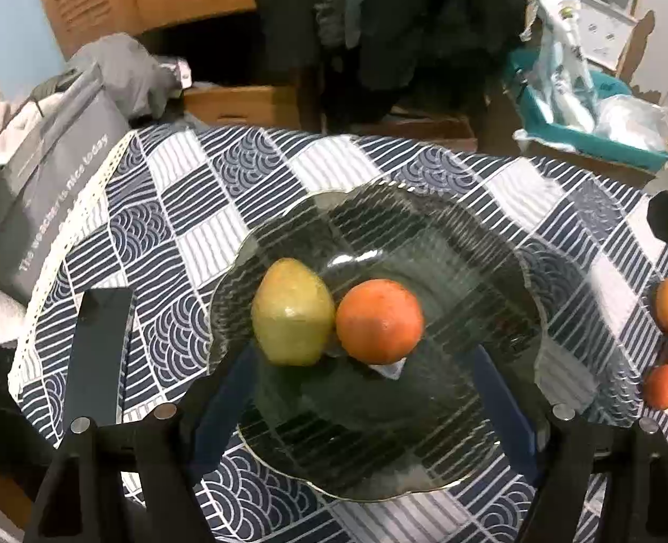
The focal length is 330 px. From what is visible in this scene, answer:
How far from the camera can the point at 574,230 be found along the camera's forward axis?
26.5cm

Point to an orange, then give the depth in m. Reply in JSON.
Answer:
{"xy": [380, 320], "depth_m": 0.219}

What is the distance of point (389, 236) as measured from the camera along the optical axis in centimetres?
30.1

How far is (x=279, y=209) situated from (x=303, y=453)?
0.22 meters

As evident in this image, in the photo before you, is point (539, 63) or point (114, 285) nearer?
point (114, 285)

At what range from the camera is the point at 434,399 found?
0.768 feet

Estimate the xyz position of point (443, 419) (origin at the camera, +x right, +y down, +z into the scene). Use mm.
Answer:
(82, 115, 225)

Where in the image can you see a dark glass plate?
(499, 281)

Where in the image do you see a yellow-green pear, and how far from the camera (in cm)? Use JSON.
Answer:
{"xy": [291, 313], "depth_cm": 22.4}

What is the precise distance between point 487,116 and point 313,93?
16.71 inches

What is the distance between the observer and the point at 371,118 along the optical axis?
0.76 metres

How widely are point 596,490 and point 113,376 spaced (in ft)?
1.40

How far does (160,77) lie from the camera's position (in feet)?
1.84

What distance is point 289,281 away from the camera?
0.766 ft

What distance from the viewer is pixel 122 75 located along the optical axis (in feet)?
1.57

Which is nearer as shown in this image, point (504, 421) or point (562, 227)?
point (504, 421)

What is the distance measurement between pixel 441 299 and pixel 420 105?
0.63m

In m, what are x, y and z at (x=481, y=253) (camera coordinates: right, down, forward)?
(0.125, -0.014, 0.257)

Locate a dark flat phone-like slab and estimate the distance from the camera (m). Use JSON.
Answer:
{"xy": [98, 355], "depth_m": 0.252}

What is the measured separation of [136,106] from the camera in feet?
1.77

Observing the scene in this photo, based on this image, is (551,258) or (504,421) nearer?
(504,421)
